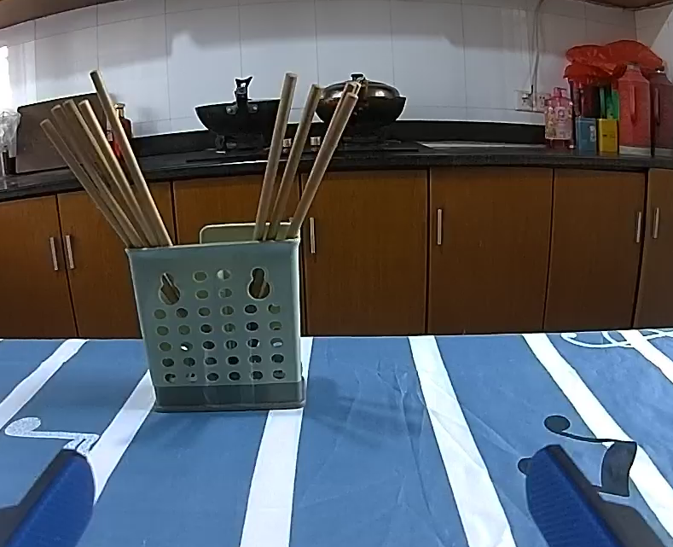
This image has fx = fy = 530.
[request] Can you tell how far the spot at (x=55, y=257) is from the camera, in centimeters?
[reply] Approximately 151.2 centimeters
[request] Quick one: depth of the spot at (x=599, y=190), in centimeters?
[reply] Approximately 158.1 centimeters
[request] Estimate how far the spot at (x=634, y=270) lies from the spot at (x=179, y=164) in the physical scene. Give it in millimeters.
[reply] Approximately 1576 millimeters
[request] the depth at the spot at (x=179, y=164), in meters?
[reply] Approximately 1.528 meters
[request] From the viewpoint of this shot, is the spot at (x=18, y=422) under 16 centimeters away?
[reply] No
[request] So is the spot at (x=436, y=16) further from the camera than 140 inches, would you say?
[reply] No
